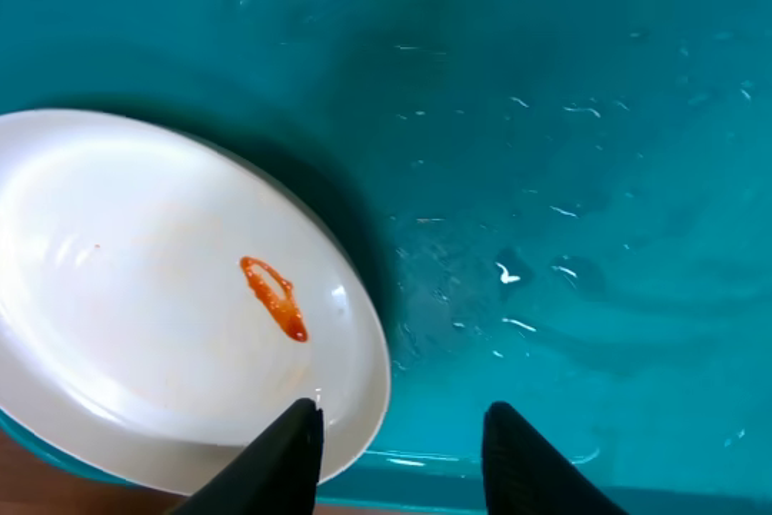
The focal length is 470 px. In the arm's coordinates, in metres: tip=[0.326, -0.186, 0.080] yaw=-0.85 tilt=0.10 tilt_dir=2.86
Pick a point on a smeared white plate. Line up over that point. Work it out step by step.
Smeared white plate: at (145, 288)
Going straight down, the gripper lands at: (420, 237)
Offset right in the picture: about -0.112 m
Offset up in the picture: about -0.029 m
Picture right, in the arm's axes = (cos(yaw), sin(yaw)) = (cos(-0.85), sin(-0.85)) = (0.660, -0.751)
Picture up, in the arm's axes = (-sin(yaw), cos(yaw)) = (0.751, 0.660)
Move = offset right * picture right + offset up * picture up = -0.112 * (0.660, -0.751) + (-0.029) * (0.751, 0.660) = (-0.096, 0.065) m
Goal = tip + move = (0.326, -0.186) + (-0.096, 0.065) = (0.230, -0.121) m
Distance to move = sqrt((-0.096)^2 + 0.065^2) = 0.116 m
Lined up already (within 0.02 m)? 0.116 >= 0.02, so no
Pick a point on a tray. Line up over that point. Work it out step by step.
Tray: at (629, 172)
Going straight down, the gripper lands at: (420, 237)
Offset right in the picture: about 0.068 m
Offset up in the picture: about 0.028 m
Picture right, in the arm's axes = (cos(yaw), sin(yaw)) = (cos(-0.85), sin(-0.85)) = (0.660, -0.751)
Picture up, in the arm's axes = (-sin(yaw), cos(yaw)) = (0.751, 0.660)
Move = offset right * picture right + offset up * picture up = 0.068 * (0.660, -0.751) + 0.028 * (0.751, 0.660) = (0.066, -0.033) m
Goal = tip + move = (0.326, -0.186) + (0.066, -0.033) = (0.392, -0.219) m
Distance to move = sqrt(0.066^2 + (-0.033)^2) = 0.074 m
Lined up already (within 0.02 m)? 0.074 >= 0.02, so no
